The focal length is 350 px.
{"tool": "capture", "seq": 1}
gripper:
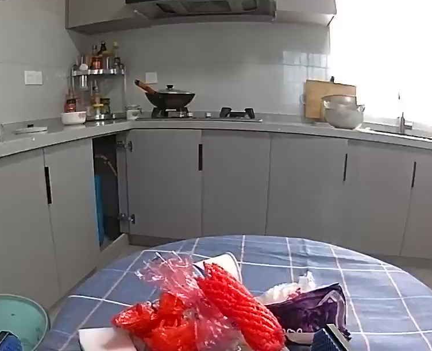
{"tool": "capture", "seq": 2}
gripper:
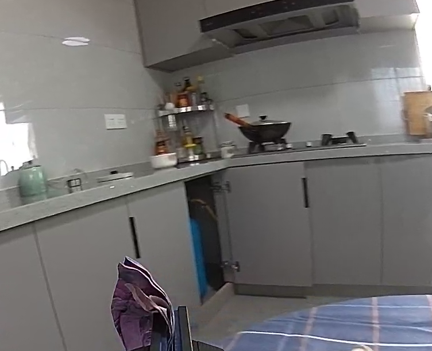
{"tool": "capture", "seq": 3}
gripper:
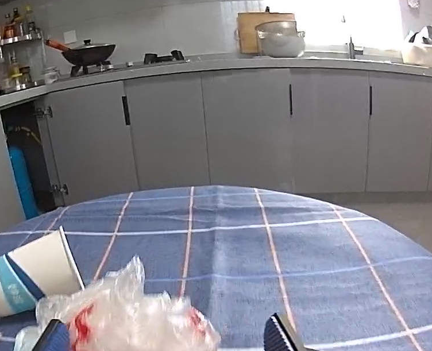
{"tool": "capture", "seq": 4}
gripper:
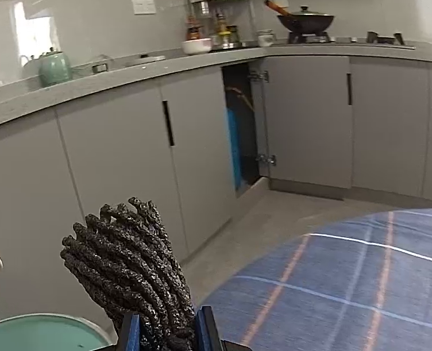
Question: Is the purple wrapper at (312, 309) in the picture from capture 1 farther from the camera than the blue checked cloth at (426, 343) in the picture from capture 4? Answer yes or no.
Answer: yes

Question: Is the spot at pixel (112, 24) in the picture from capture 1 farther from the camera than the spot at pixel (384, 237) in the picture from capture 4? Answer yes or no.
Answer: yes

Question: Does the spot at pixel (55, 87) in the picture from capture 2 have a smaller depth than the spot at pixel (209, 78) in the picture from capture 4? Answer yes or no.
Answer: no

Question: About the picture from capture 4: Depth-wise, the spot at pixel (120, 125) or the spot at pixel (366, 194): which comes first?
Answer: the spot at pixel (120, 125)

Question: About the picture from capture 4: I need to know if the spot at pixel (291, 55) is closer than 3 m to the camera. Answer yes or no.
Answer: yes

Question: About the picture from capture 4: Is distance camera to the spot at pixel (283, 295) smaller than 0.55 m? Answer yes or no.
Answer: yes

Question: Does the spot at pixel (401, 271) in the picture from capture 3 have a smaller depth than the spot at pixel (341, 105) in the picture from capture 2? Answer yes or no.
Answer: yes

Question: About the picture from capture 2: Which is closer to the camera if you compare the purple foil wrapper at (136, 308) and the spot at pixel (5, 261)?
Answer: the purple foil wrapper at (136, 308)

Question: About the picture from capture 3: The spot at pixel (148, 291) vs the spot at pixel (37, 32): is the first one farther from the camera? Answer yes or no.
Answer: no

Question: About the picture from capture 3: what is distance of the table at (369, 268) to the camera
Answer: roughly 0.30 m

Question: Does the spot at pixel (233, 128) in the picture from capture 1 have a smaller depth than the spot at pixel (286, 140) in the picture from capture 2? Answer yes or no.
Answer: yes

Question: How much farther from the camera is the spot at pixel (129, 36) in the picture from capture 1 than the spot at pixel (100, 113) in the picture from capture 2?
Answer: 0.59 m

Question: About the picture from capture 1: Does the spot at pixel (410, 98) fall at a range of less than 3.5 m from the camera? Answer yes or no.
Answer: yes

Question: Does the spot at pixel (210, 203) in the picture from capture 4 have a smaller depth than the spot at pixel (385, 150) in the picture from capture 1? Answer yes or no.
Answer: yes

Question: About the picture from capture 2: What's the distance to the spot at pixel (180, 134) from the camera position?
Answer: roughly 2.48 m

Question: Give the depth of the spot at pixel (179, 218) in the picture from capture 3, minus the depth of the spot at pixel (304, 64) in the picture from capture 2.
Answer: -1.80 m

